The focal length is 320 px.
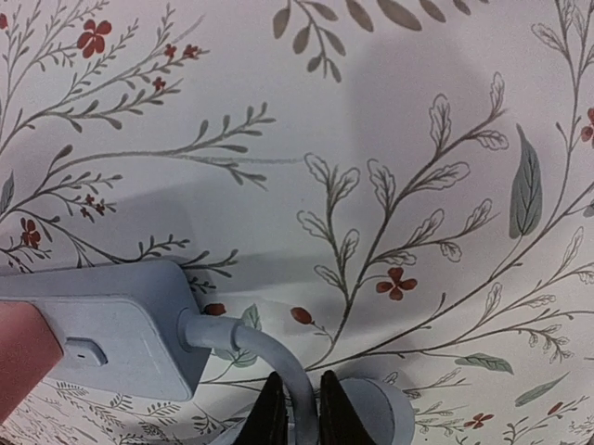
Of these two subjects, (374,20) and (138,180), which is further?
(138,180)

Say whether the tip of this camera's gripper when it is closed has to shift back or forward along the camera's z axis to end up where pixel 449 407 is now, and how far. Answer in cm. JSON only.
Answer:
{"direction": "forward", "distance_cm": 2.3}

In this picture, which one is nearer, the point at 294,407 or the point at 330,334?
the point at 294,407

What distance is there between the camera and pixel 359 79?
2.99 inches

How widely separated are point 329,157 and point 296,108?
16mm

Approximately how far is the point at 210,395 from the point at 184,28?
0.474ft

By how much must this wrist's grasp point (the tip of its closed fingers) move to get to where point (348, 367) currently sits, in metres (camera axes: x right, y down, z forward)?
(0.018, 0.003, 0.017)

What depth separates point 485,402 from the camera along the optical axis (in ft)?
0.375

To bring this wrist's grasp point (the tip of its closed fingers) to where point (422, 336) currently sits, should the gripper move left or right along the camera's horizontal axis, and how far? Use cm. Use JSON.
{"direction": "right", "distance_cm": 4.3}

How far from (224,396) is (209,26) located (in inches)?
5.61

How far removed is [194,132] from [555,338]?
6.33 inches

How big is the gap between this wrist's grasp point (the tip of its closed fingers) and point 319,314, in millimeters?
24

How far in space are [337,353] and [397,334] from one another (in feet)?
0.076

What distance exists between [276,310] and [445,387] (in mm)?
81

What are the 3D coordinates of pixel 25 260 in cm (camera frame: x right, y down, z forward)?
(-13.2, 1.9, 11.3)

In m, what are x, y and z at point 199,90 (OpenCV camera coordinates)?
(-0.028, -0.036, 0.081)

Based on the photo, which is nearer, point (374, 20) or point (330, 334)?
point (374, 20)

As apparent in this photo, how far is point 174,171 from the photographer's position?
90 mm

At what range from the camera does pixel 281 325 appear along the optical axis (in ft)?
0.348

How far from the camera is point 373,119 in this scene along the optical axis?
0.079m

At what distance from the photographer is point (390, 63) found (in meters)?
0.073

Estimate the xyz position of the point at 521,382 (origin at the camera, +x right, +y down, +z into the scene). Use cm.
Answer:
(10.3, 7.5, 10.9)

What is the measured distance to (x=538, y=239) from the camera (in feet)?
0.280

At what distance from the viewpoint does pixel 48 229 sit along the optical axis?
10.5 centimetres

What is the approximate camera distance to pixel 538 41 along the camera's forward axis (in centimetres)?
6.4
